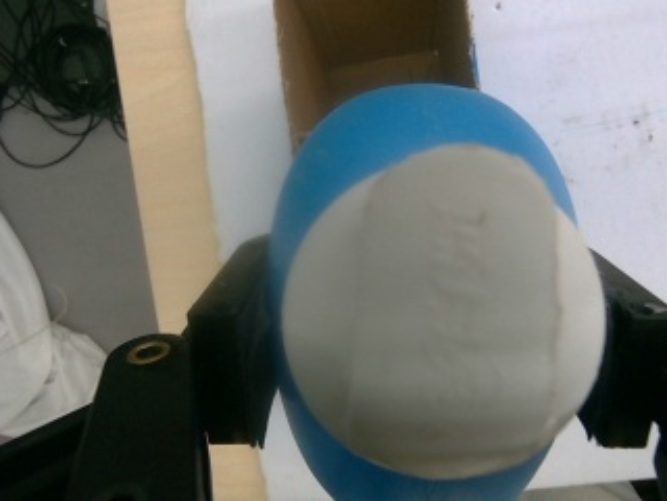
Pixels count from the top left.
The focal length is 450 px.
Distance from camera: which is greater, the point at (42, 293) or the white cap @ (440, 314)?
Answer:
The point at (42, 293) is further away.
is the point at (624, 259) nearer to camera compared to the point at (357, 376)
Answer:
No.
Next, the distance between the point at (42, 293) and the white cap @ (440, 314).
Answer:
Straight line: 140.2 cm.
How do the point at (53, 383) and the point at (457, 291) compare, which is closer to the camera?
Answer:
That would be the point at (457, 291).
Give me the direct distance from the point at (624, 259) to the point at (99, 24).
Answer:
About 128.6 cm, straight-line.
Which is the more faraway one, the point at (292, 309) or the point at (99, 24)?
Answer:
I think the point at (99, 24).
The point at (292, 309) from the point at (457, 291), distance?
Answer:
That's roughly 2.5 cm.
